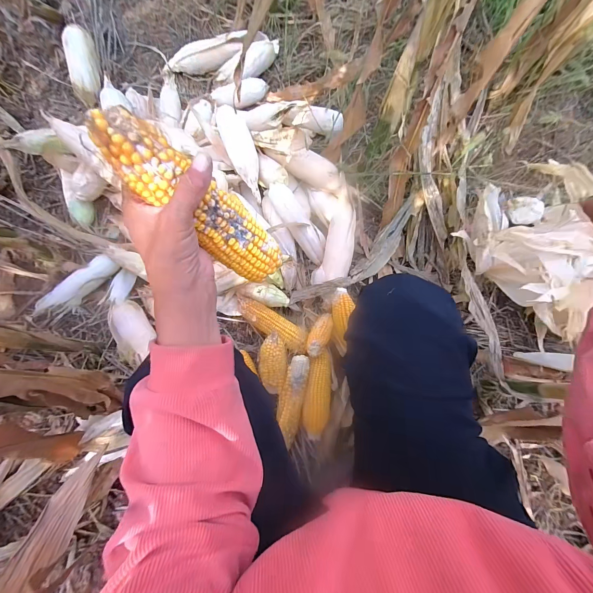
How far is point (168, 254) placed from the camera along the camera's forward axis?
0.22 meters

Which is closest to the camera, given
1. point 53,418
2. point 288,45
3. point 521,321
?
point 53,418

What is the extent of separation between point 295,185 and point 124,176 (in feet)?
1.75

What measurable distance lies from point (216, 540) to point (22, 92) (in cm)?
117.9

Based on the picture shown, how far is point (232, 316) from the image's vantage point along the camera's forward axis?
0.69 m

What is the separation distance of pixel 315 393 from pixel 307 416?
1.96 inches

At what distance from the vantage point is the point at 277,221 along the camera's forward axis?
0.68 meters

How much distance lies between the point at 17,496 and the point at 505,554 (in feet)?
2.60

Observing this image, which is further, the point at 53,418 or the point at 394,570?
the point at 53,418

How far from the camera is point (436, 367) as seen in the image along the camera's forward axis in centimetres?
33.9

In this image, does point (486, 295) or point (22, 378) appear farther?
point (486, 295)

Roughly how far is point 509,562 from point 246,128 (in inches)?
31.03

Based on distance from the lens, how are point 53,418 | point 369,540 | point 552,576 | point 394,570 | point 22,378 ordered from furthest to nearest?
1. point 53,418
2. point 22,378
3. point 369,540
4. point 394,570
5. point 552,576

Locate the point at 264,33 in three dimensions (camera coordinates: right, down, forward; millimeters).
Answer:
(-93, -768, 814)

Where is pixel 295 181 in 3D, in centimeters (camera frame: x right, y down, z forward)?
(-0.2, -28.8, 69.9)

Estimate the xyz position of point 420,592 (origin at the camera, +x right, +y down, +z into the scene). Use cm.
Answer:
(7.1, 17.0, 16.0)

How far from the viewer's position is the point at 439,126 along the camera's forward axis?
0.64 m

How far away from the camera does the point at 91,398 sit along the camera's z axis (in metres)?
0.44

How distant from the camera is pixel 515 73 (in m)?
0.68

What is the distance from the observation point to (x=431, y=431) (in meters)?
0.34

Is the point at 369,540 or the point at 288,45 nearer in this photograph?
the point at 369,540

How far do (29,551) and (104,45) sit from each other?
3.644 ft

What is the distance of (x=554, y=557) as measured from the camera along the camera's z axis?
6.01 inches
